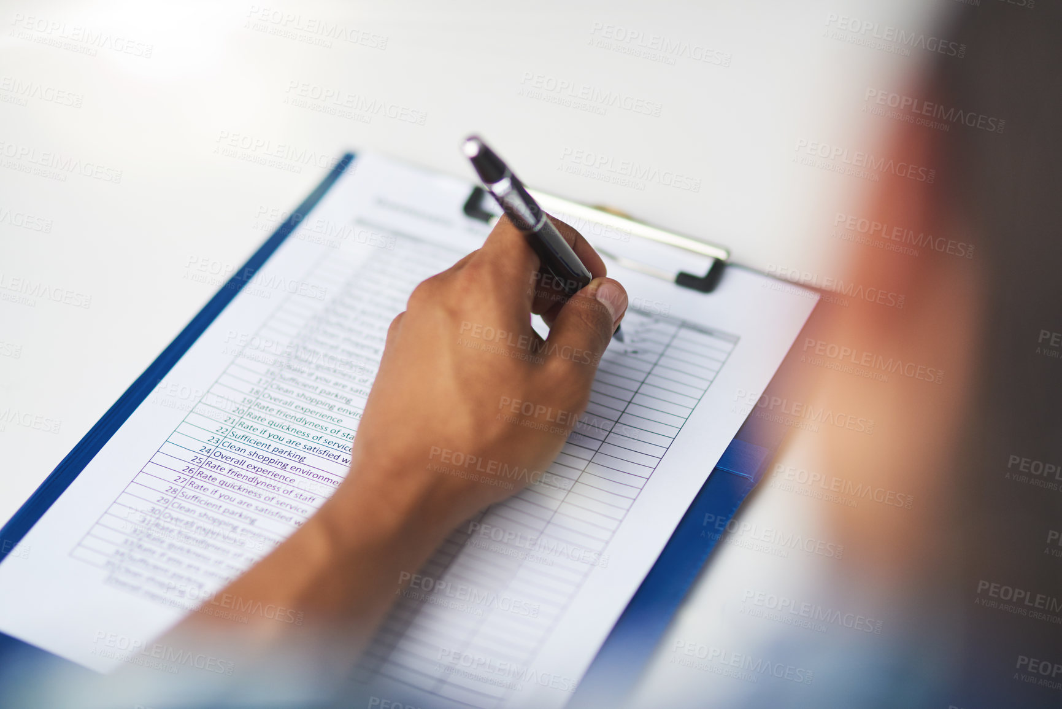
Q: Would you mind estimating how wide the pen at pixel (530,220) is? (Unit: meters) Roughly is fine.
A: Around 0.01 meters across.
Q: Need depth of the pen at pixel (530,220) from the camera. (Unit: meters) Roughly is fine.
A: Maybe 0.39 meters.
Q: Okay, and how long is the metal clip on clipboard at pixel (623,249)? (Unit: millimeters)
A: I make the metal clip on clipboard at pixel (623,249) about 129 millimeters.
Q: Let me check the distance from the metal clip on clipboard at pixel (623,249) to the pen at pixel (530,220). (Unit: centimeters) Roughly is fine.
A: Around 11 centimeters, point to point.
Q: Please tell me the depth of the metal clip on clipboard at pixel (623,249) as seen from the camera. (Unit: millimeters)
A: Its depth is about 486 millimeters.
